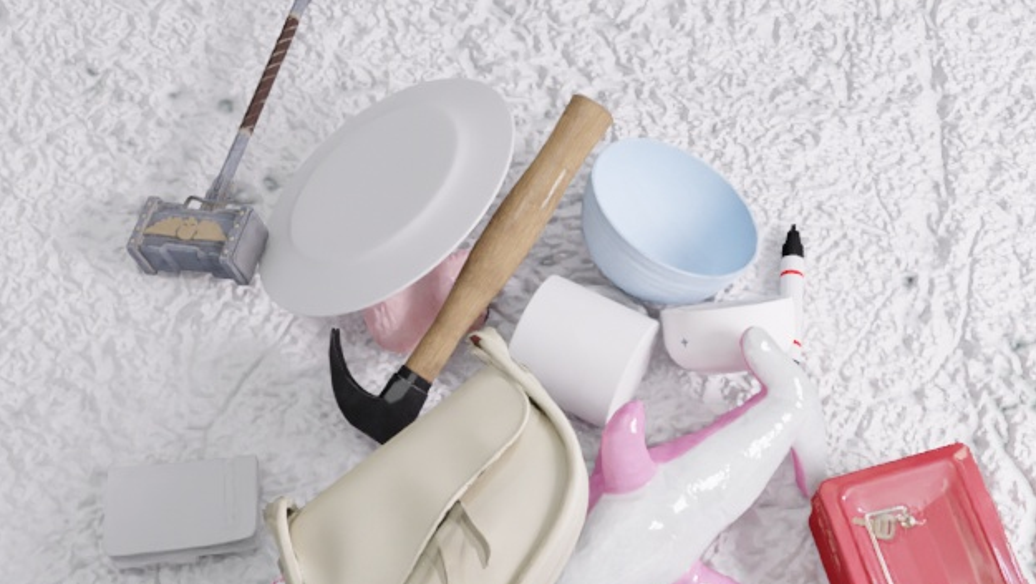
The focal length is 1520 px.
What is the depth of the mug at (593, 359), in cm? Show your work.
Edges: (517, 322), (641, 379)
Actual size ≈ 10.6 cm
Size in the image = √((641 − 517)² + (379 − 322)²) = 136 px
Distance = focal length × actual size ÷ size in the image = 1520 × 10.6 ÷ 136 = 118.5 cm
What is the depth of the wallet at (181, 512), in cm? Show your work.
Edges: (102, 518), (260, 506)
Actual size ≈ 11.8 cm
Size in the image = √((260 − 102)² + (518 − 506)²) = 158 px
Distance = focal length × actual size ÷ size in the image = 1520 × 11.8 ÷ 158 = 113.5 cm
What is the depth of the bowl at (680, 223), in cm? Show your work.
Edges: (582, 224), (755, 224)
Actual size ≈ 13.9 cm
Size in the image = 755 − 582 = 173 px
Distance = focal length × actual size ÷ size in the image = 1520 × 13.9 ÷ 173 = 122.1 cm
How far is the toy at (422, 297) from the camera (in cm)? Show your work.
Edges: (363, 325), (469, 255)
Actual size ≈ 10.1 cm
Size in the image = √((469 − 363)² + (325 − 255)²) = 127 px
Distance = focal length × actual size ÷ size in the image = 1520 × 10.1 ÷ 127 = 120.9 cm
